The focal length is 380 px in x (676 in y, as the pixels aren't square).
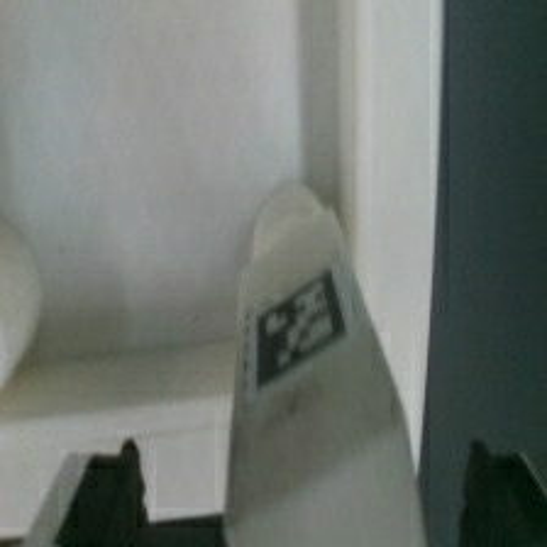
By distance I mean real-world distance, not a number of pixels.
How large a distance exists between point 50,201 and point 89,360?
38 millimetres

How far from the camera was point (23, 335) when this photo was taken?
0.14 m

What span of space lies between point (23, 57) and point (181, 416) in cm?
9.2

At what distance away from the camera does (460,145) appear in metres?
0.16

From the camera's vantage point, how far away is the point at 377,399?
0.07 meters

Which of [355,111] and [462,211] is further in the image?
[462,211]

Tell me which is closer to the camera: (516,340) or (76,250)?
(76,250)

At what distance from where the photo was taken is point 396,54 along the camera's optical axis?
4.83 inches

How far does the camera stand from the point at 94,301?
0.506ft

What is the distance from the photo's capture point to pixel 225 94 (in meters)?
0.14

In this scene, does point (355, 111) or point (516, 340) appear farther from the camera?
point (516, 340)

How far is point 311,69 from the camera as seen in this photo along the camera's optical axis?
0.478ft

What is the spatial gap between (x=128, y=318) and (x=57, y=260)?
0.03 metres

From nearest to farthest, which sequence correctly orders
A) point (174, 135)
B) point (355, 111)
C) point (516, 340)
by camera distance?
point (355, 111) < point (174, 135) < point (516, 340)

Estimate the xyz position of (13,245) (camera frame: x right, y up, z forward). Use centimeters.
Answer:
(-10.1, 0.5, 14.7)

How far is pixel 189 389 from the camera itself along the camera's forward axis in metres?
0.14

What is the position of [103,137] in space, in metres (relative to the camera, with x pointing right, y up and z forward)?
(-0.065, 0.028, 0.144)

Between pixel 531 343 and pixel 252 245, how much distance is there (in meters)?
0.13

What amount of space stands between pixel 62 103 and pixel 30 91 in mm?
11

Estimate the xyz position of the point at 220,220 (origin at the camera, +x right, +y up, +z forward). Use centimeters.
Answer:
(-2.2, 1.1, 15.3)

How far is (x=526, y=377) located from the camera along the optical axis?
180 millimetres

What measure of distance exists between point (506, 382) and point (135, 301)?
16.7cm

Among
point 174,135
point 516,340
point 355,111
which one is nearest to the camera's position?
point 355,111
